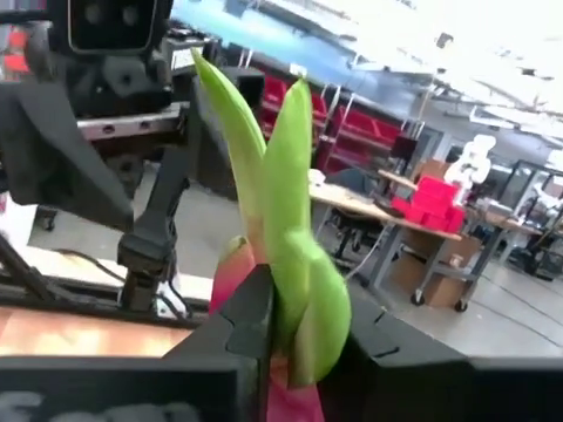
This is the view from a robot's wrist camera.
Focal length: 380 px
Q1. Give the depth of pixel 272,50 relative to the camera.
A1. Around 444.2 cm.

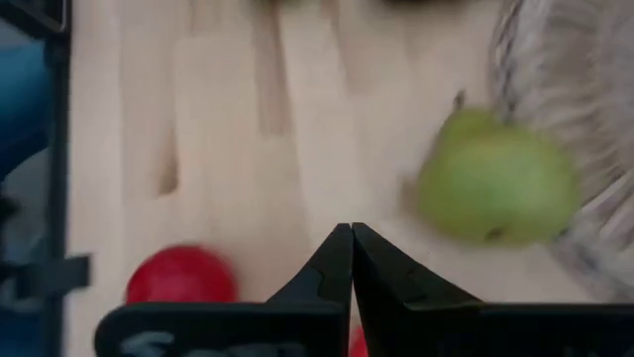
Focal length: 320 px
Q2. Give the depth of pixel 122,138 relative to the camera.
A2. Around 25.4 cm.

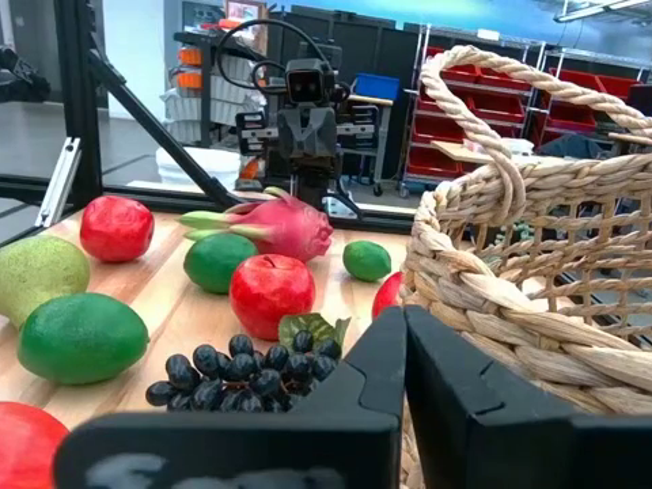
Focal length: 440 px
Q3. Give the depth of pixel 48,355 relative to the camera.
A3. Around 31.4 cm.

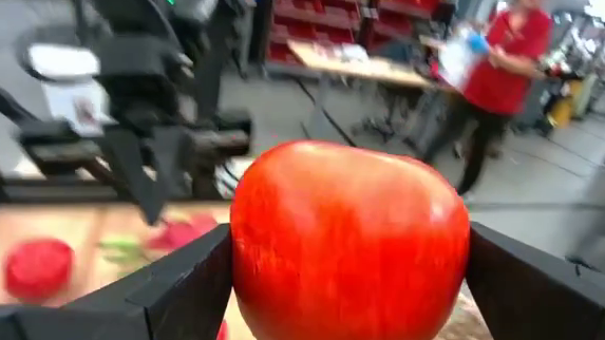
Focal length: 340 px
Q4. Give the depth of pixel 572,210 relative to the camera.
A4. Around 286.0 cm.

